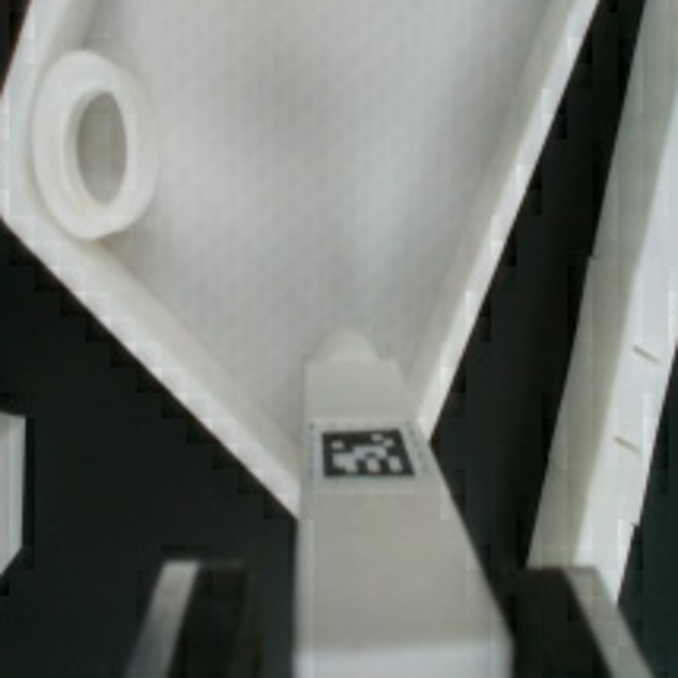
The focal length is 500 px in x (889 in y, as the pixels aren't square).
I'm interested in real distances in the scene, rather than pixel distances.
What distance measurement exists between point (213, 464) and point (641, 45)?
0.193 meters

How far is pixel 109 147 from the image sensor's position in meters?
0.187

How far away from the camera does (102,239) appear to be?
7.43 inches

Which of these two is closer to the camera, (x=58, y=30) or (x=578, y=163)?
(x=58, y=30)

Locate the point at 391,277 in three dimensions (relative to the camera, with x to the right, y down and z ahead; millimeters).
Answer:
(21, -14, 200)

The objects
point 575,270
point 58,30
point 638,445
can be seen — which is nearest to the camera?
point 58,30

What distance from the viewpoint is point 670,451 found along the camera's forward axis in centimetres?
21.9

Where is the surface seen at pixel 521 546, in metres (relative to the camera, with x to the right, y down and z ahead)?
(0.079, 0.051, 0.218)

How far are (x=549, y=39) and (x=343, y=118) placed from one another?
0.255 feet

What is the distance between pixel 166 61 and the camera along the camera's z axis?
7.29 inches

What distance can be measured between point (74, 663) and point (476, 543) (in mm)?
170

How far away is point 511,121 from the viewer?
0.193 metres

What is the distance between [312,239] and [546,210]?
0.096 m

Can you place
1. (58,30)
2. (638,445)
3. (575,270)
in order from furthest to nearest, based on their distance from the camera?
(575,270) > (638,445) > (58,30)

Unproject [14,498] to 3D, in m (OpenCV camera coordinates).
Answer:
(-0.127, 0.035, 0.197)

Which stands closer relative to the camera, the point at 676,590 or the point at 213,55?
the point at 213,55

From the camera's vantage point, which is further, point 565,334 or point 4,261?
point 565,334

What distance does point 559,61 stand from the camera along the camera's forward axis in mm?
176

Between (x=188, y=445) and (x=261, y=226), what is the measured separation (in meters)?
0.058

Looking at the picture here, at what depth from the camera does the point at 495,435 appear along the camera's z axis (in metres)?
0.212

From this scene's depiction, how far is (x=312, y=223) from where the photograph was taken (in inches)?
7.70

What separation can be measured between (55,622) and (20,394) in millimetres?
54

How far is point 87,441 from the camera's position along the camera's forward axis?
0.650ft
